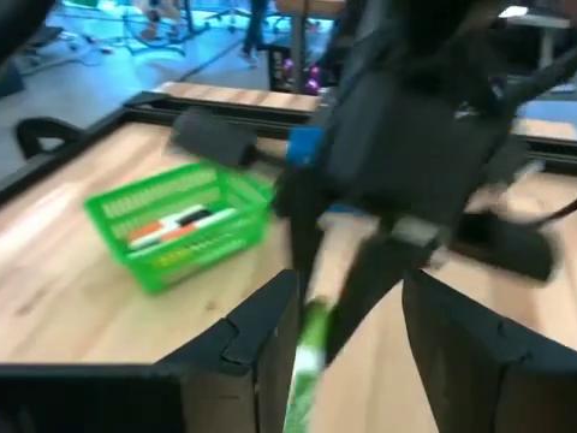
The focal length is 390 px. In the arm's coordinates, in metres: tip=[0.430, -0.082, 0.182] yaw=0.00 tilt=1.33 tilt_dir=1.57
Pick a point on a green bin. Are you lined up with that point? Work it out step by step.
Green bin: at (198, 184)
Spot straight below the gripper: below the image
Gap right in the image ≈ -0.144 m
Gap up in the image ≈ 0.299 m
Image right, in the arm's axes = (cos(yaw), sin(yaw)) = (cos(0.00), sin(0.00)) = (1.000, 0.000)
Image up, in the arm's axes = (-sin(yaw), cos(yaw)) = (0.000, 1.000)
Move = gap right × image right + gap up × image up = -0.144 × (1.000, 0.000) + 0.299 × (0.000, 1.000) = (-0.144, 0.299) m
Goal = tip + move = (0.430, -0.082) + (-0.144, 0.299) = (0.286, 0.217) m
Distance to move = √((-0.144)² + 0.299²) = 0.332 m
Lined up (within 0.02 m)? 0.332 ≥ 0.02, so no
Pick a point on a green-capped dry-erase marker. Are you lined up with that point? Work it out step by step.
Green-capped dry-erase marker: at (310, 349)
Spot straight below the gripper: below the image
Gap right in the image ≈ -0.014 m
Gap up in the image ≈ 0.041 m
Image right, in the arm's axes = (cos(yaw), sin(yaw)) = (cos(0.00), sin(0.00)) = (1.000, 0.000)
Image up, in the arm's axes = (-sin(yaw), cos(yaw)) = (0.000, 1.000)
Move = gap right × image right + gap up × image up = -0.014 × (1.000, 0.000) + 0.041 × (0.000, 1.000) = (-0.014, 0.041) m
Goal = tip + move = (0.430, -0.082) + (-0.014, 0.041) = (0.416, -0.041) m
Distance to move = √((-0.014)² + 0.041²) = 0.043 m
Lined up (within 0.02 m)? 0.043 ≥ 0.02, so no
